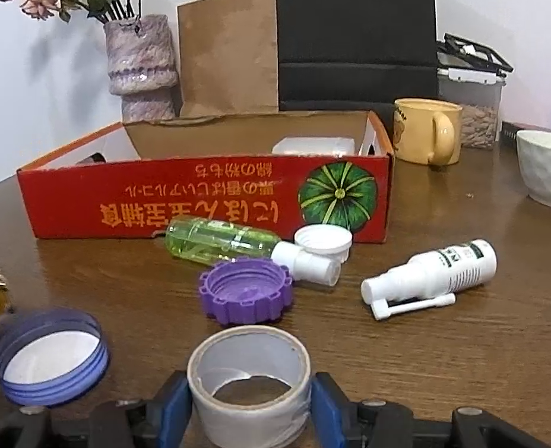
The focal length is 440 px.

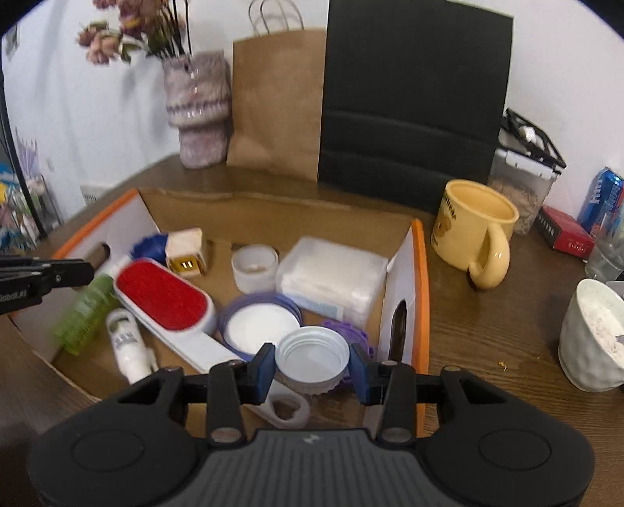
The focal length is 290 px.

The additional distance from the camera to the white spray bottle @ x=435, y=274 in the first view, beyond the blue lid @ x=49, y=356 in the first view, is 3.5 cm.
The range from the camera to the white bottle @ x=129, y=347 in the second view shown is 18.6 cm.
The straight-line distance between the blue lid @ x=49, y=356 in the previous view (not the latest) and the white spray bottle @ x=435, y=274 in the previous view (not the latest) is 22.6 cm.
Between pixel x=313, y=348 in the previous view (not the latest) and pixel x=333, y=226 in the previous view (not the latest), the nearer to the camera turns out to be pixel x=313, y=348 in the previous view (not the latest).
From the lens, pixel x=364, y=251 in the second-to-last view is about 32.6 cm away.
